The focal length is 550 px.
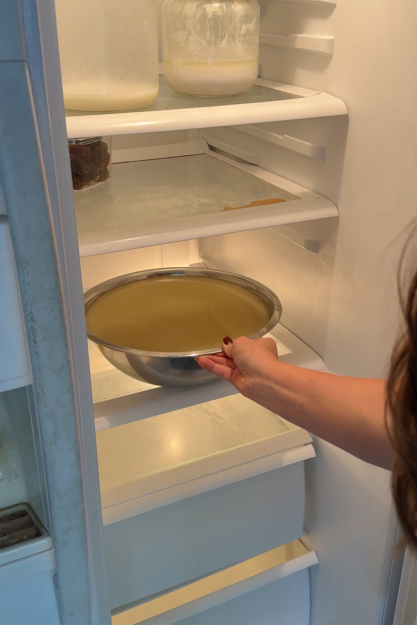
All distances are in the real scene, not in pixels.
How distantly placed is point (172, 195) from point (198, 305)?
22 cm

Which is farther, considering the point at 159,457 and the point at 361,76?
the point at 159,457

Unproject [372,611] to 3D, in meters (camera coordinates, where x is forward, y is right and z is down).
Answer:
(1.10, 0.33, 0.60)

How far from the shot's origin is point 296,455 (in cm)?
119

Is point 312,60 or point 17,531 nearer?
point 17,531

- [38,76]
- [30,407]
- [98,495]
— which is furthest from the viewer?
[98,495]

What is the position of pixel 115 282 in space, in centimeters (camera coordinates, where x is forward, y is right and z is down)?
(111, -19, -6)

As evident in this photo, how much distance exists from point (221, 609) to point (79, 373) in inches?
32.4

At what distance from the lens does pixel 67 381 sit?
558 mm

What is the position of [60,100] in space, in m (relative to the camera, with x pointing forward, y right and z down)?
(0.53, -0.14, -0.20)

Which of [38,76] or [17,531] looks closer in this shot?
[38,76]

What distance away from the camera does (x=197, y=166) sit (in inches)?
50.7

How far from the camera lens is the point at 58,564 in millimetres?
634

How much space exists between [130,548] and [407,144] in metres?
0.87

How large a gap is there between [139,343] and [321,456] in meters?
0.54

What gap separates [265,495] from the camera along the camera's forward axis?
120 cm

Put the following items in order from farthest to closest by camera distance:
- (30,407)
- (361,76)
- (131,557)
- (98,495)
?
(131,557) > (361,76) > (98,495) > (30,407)

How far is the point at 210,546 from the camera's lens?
116cm

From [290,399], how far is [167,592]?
0.65 meters

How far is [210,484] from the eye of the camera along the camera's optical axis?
1091 millimetres

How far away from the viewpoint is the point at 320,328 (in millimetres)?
1147

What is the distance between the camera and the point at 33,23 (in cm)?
46

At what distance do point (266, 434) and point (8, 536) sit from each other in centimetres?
72
